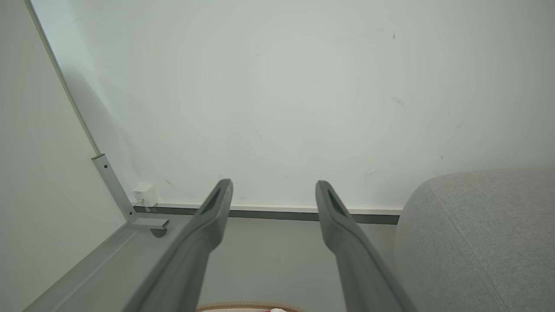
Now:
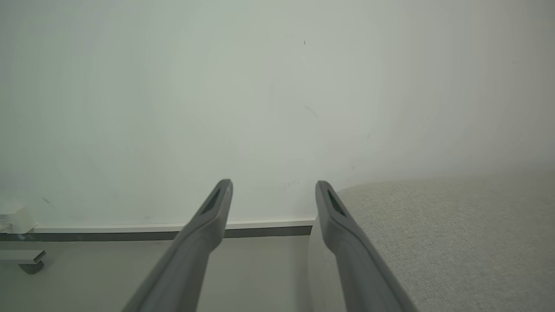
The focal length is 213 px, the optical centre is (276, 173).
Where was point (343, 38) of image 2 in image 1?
[436, 28]
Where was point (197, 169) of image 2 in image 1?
[286, 158]
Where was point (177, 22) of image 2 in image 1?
[278, 32]
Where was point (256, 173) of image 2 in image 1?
[338, 162]
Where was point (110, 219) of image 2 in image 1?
hidden
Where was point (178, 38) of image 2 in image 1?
[278, 45]
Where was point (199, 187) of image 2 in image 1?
[286, 174]
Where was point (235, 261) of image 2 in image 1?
[316, 241]
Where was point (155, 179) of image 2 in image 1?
[251, 166]
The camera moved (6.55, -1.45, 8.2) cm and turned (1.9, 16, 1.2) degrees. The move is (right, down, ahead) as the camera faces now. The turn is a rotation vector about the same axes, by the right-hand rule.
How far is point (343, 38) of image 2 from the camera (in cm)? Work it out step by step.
Same point in image 1: (436, 28)
Lens distortion: too large to triangulate
Depth by eye ≈ 48.9 cm
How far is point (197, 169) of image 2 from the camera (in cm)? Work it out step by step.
Same point in image 1: (286, 158)
Lens distortion: small
Without the rotation = (286, 158) rotated by (-1.9, -16, -1.2) degrees = (225, 165)
Disparity in x = 225 - 197 = 28 px
Pixels from centre = 225 - 276 = -51 px
Depth = (focal length × move right - pixels from centre × move ahead) / disparity = (213 × 6.55 - (-51) × 8.2) / 28 = (1395.15 - (-418.2)) / 28 = 1813.35 / 28 = 64.8 cm
